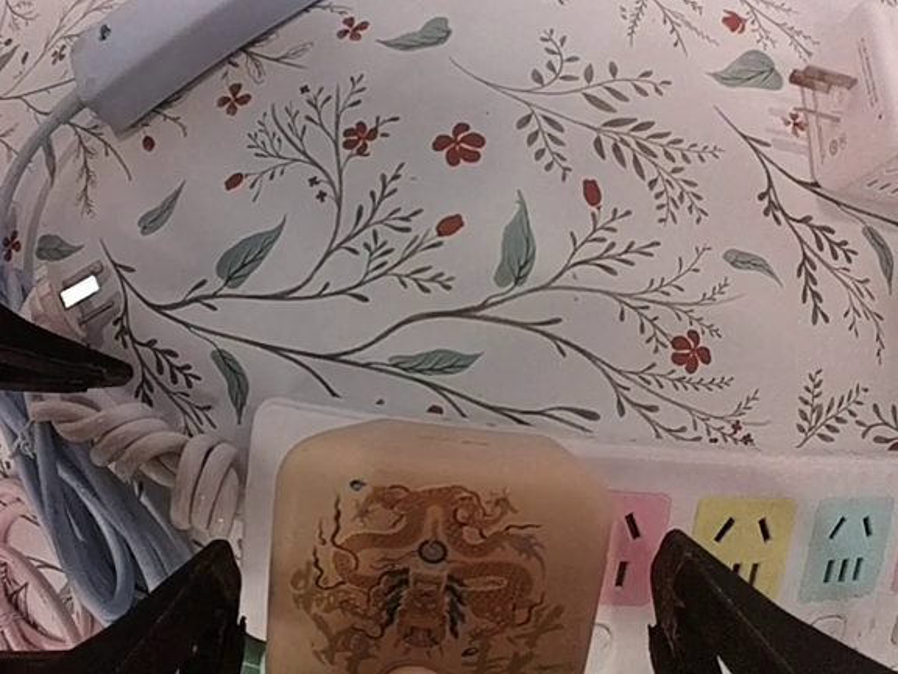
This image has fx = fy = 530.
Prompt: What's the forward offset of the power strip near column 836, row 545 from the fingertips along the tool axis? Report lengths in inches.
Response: 0.5 inches

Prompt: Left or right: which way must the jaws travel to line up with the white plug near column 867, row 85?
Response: right

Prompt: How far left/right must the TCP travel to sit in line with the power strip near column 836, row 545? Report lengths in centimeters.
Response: 12.0 centimeters to the right

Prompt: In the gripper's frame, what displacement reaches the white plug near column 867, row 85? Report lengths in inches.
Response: 5.4 inches to the right, 3.8 inches up, 3.0 inches forward

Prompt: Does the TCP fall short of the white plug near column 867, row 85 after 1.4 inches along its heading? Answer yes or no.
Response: yes

